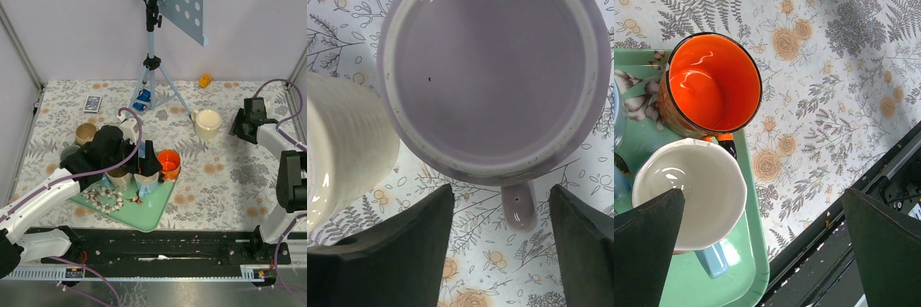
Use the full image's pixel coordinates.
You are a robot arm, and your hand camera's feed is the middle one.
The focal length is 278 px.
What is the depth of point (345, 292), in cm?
5.5
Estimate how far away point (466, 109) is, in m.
0.128
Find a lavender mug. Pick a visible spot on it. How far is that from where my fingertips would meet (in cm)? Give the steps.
Where the fingertips would meet: pixel (500, 191), depth ≈ 14.9 cm
Lavender mug: pixel (493, 83), depth ≈ 12.4 cm
Ahead = object depth - fingertip depth = 12.4 - 14.9 = -2.5 cm
Right of the fingertips ≈ -0.3 cm
Down from the fingertips ≈ -5.1 cm
Total distance = sqrt(ahead^2 + right^2 + down^2) = sqrt((-2.5)^2 + (-0.3)^2 + (-5.1)^2) = 5.7 cm
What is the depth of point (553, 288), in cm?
22.5
